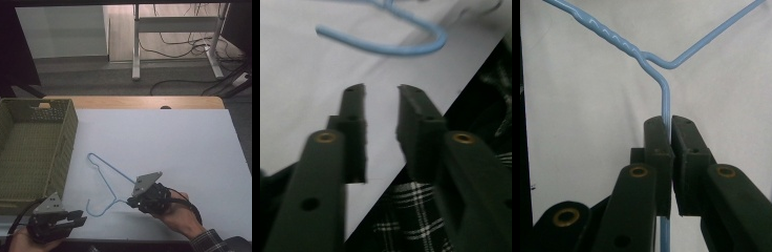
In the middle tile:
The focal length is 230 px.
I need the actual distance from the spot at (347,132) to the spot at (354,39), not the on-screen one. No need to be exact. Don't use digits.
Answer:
One hundred fifty-six millimetres
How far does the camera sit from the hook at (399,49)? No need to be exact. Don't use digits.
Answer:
Two hundred twenty-five millimetres
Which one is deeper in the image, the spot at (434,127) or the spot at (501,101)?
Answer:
The spot at (501,101)
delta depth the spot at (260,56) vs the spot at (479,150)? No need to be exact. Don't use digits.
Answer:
One hundred eight millimetres
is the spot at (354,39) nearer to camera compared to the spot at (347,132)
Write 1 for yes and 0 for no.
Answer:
0
